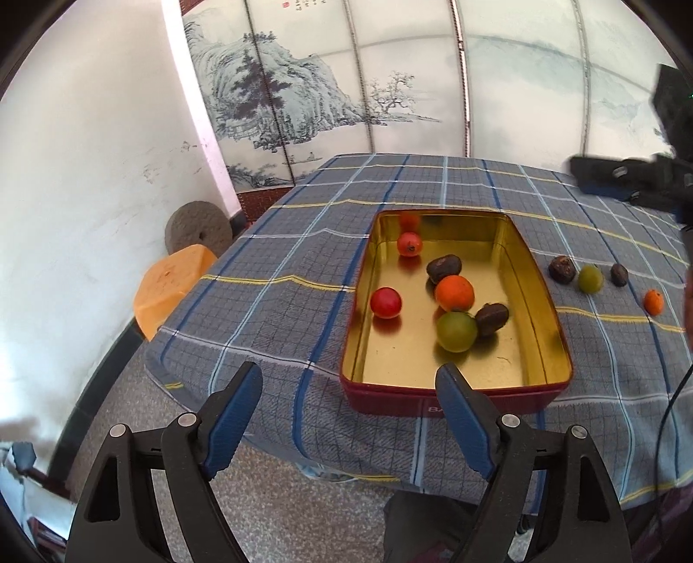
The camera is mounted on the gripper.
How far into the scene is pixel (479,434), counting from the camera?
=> 66 millimetres
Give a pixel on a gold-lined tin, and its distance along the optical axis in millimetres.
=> (535,277), 213 millimetres
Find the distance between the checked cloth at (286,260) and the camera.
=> 367 millimetres
